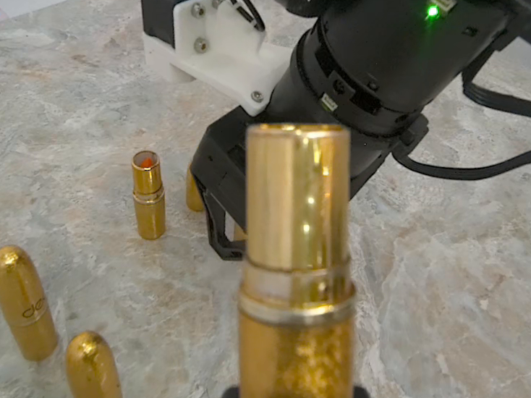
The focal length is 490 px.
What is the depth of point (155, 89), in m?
0.442
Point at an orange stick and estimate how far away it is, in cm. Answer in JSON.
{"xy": [147, 195], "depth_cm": 29.9}
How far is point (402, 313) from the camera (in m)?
0.304
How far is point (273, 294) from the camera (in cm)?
6.9
